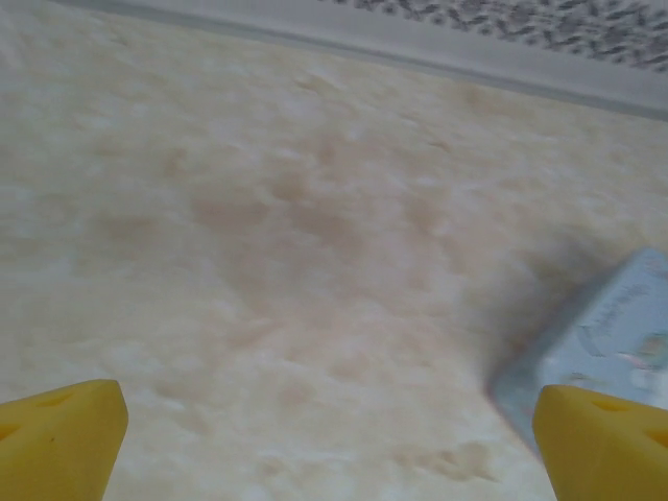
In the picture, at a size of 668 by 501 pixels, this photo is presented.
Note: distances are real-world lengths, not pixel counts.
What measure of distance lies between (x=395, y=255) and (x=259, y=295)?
0.129 m

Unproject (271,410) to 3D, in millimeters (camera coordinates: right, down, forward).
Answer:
(-41, 116, 304)

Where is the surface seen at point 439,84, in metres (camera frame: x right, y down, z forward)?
(0.137, -0.206, 0.496)

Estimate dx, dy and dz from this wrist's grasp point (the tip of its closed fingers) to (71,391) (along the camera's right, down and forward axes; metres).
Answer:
(-0.054, -0.006, -0.010)

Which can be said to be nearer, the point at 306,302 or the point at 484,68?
the point at 306,302

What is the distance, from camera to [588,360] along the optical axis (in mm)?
278

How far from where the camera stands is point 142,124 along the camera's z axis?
401mm

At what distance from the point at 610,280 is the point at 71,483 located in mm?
363

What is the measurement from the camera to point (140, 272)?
334 millimetres

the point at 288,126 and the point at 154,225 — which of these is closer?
the point at 154,225

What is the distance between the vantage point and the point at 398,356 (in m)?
0.337

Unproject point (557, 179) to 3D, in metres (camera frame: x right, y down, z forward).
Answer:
(0.259, -0.084, 0.457)

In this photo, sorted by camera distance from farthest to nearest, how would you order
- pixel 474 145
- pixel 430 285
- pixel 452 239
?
pixel 474 145, pixel 452 239, pixel 430 285

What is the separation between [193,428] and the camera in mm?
290

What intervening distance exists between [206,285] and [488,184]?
306 millimetres

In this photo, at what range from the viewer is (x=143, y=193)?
1.206ft

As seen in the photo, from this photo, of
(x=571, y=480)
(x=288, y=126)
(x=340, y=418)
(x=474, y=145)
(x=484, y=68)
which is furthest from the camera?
(x=484, y=68)

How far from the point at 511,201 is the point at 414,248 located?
5.16 inches

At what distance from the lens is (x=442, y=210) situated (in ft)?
1.349

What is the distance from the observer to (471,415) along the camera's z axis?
0.324 m

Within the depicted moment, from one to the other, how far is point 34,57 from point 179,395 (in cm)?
38.0

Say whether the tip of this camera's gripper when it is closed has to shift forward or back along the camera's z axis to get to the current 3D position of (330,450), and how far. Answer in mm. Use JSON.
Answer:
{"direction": "forward", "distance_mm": 204}

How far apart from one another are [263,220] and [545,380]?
25.4 centimetres

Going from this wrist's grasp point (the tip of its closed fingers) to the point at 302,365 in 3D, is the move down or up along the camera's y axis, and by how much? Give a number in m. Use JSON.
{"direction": "down", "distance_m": 0.053}

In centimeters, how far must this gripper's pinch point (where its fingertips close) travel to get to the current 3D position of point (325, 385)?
23.4

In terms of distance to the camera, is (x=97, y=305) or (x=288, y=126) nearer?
(x=97, y=305)

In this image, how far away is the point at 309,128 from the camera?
431 millimetres
